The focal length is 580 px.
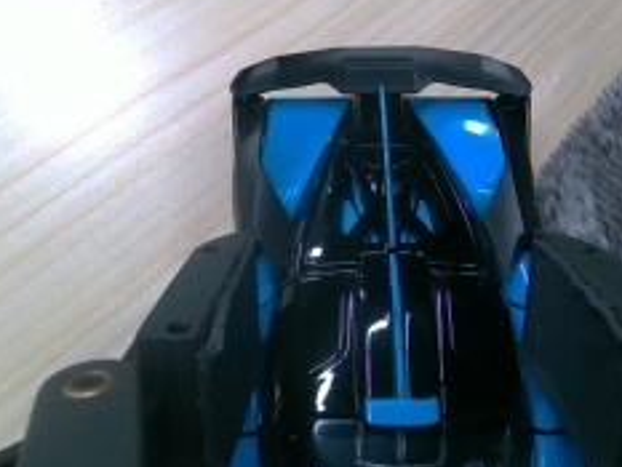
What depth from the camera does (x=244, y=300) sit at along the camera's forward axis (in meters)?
0.09

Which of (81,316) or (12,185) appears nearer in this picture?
(81,316)

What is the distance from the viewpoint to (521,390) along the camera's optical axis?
0.09 m

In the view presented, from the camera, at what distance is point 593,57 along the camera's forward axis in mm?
186

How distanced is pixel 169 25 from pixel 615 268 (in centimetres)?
16.8

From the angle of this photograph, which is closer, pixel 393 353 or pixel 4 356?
pixel 393 353

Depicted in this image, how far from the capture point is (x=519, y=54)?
0.616 feet

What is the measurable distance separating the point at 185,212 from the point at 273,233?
5.8cm

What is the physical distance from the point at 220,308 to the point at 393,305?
28 millimetres

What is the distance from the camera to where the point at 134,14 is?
0.20 meters

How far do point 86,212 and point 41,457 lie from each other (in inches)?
4.26

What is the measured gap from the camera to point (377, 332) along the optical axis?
8.8 cm

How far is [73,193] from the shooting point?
15.9 centimetres

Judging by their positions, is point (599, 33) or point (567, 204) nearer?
point (567, 204)

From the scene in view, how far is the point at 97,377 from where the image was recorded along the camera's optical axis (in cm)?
6.8

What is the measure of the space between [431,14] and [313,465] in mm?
167

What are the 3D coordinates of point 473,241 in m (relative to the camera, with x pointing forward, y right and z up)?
(0.097, 0.028, -0.001)

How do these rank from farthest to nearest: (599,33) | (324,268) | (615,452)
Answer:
(599,33), (324,268), (615,452)

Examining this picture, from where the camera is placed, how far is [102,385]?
0.07m

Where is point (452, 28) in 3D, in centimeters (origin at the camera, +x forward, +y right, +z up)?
(19.6, 4.8, 7.0)

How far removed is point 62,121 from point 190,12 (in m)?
0.06

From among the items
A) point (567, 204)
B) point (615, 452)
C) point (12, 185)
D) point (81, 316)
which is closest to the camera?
point (615, 452)

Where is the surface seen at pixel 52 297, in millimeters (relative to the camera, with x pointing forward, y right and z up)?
(141, -62, -15)
